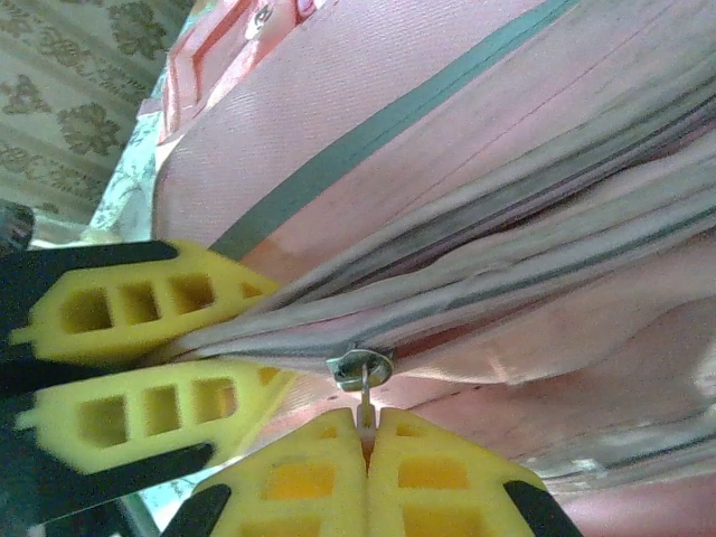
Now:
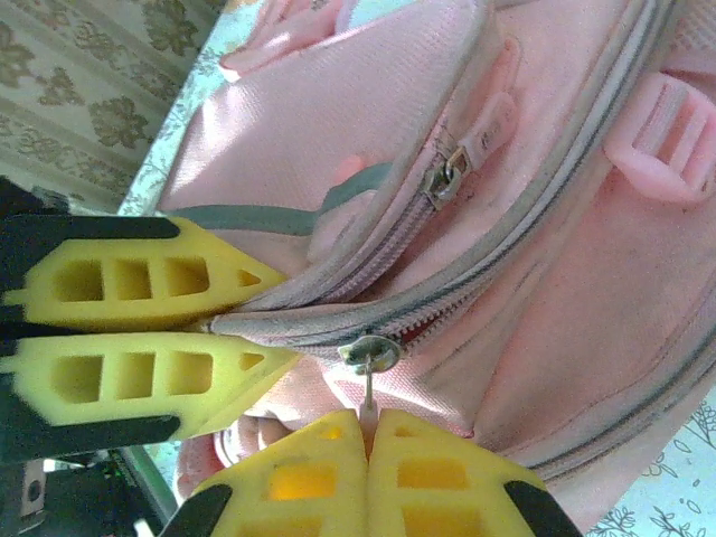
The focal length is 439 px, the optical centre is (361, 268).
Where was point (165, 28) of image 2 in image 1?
[132, 31]
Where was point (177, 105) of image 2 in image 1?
[147, 110]
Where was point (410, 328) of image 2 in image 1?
moved
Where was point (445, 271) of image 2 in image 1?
moved
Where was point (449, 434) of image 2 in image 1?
on the gripper
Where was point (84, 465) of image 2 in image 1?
hidden
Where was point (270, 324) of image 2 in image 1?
moved
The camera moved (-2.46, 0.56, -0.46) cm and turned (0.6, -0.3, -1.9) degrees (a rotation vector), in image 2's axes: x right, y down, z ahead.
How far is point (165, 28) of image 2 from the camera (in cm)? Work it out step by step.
Match in image 1: (132, 31)
Lens distortion: small
Corrected for the turn = (132, 31) rotated by (-0.6, 0.3, 1.9) degrees = (144, 30)
Disparity in x = 144 - 165 = -21 px
Pixels from centre = 144 - 361 = -217 px
Depth = (focal length * move right - pixels from centre * move ahead) / disparity = (439 * (-2.46) - (-217) * (-0.46)) / (-21) = (-1079.94 - 99.82) / (-21) = -1179.76 / (-21) = 56.2 cm
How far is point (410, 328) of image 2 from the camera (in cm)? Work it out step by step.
Match in image 1: it moved, so can't triangulate
Estimated depth ~ 9.1 cm
